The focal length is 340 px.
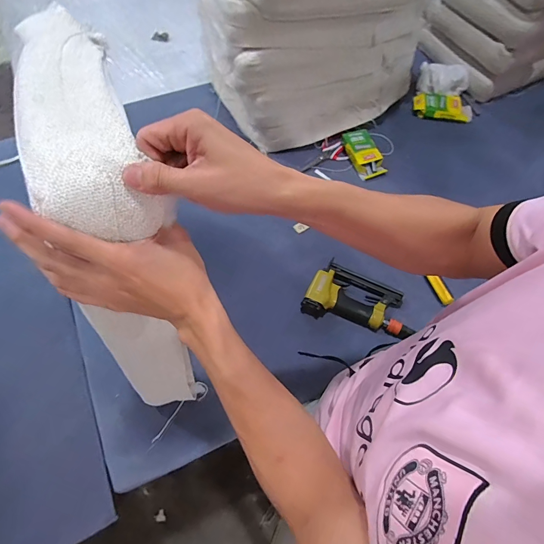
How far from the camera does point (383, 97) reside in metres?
0.967

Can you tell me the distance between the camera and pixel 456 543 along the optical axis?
0.542 feet

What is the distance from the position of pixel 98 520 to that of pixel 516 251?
0.751 m

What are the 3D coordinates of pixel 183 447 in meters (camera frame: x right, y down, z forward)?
(-0.160, 0.322, 0.635)

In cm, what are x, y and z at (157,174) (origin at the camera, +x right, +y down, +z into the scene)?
(-8.3, -7.1, 25.7)

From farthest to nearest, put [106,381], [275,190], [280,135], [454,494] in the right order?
[280,135] > [106,381] > [275,190] > [454,494]

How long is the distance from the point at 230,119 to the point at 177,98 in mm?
194

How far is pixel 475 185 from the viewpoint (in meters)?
0.961

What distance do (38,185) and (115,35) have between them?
1525 millimetres

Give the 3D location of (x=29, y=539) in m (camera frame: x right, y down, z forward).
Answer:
(-0.403, 0.446, 0.589)

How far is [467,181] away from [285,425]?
938 mm

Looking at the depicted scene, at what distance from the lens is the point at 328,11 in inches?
28.46

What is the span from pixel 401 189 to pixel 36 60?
0.850 m

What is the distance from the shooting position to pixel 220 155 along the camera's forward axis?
258 mm

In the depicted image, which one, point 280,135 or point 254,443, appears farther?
point 280,135

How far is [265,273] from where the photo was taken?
751 mm

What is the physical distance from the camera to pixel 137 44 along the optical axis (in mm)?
1404

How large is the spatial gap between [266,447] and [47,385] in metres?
0.632

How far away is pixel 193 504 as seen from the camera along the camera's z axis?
1211mm

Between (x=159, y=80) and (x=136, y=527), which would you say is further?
(x=159, y=80)

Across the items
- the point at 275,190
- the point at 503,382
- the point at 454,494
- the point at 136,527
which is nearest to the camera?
the point at 454,494

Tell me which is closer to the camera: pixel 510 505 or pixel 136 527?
pixel 510 505

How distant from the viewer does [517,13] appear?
878 mm
